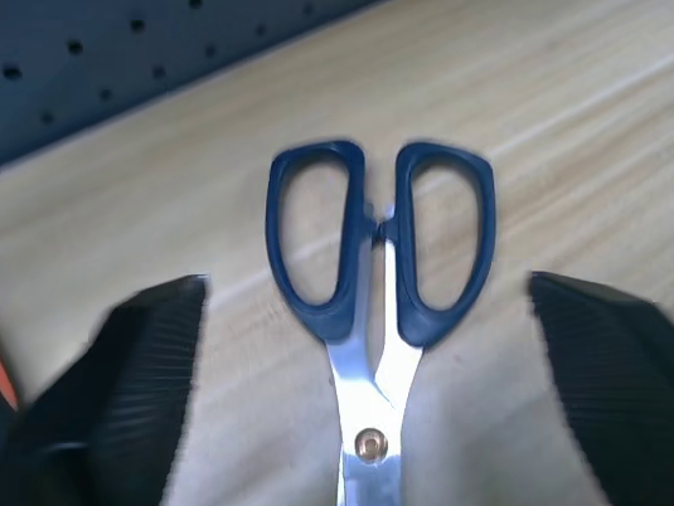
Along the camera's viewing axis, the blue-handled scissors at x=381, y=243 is 0.183 m out.
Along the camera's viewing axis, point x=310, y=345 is 0.166 m out.
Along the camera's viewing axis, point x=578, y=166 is 0.194 m out.
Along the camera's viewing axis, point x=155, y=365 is 0.075 m out.
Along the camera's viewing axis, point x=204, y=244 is 0.185 m out.
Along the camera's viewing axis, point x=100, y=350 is 0.070 m out.
